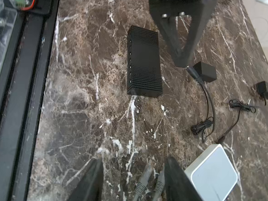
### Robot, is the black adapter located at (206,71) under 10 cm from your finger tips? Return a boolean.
false

